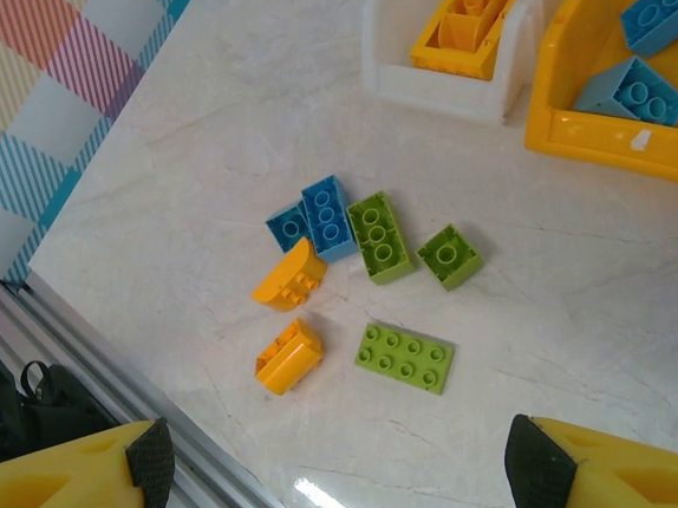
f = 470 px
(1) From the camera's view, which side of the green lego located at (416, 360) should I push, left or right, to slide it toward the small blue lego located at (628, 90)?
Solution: left
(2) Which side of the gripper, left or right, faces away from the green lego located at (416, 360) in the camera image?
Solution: left
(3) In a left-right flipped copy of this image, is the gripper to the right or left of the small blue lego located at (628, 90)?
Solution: right
